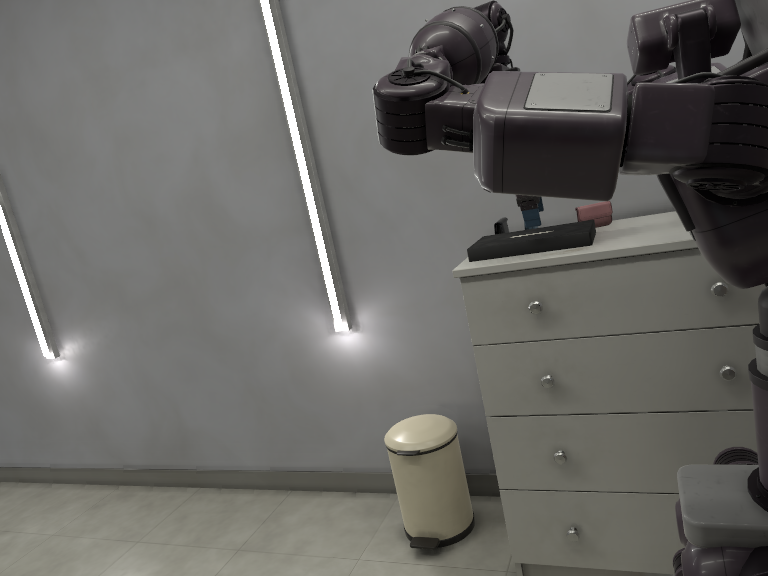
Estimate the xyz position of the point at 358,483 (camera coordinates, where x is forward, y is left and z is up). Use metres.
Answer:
(2.404, 0.103, -0.790)

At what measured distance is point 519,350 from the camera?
1.55m

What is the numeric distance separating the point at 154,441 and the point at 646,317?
7.509 feet

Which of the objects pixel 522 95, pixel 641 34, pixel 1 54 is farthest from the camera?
pixel 1 54

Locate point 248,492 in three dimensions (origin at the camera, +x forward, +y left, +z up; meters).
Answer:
(2.611, 0.594, -0.897)

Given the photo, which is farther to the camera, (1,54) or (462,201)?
(1,54)

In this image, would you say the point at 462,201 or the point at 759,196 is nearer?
the point at 759,196

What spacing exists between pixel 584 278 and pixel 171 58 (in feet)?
5.65

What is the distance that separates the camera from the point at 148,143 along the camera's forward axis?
2.37 m

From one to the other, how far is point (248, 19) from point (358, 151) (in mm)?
605

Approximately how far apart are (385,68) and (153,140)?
1.02 m

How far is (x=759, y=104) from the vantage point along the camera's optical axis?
0.62m

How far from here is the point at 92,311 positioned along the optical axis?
272.8 centimetres

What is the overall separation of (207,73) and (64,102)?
2.415ft

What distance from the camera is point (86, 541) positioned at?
248.7 centimetres

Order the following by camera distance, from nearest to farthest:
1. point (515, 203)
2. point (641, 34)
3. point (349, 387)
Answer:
point (641, 34) < point (515, 203) < point (349, 387)

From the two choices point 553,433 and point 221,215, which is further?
point 221,215

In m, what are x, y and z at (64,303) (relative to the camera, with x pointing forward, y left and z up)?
(2.783, 1.494, -0.072)

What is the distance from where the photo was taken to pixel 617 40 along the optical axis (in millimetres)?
1679

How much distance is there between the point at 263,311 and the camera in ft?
7.78

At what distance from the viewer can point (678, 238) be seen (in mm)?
1354

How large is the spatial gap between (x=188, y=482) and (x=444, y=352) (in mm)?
1461

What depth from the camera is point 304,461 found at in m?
2.49
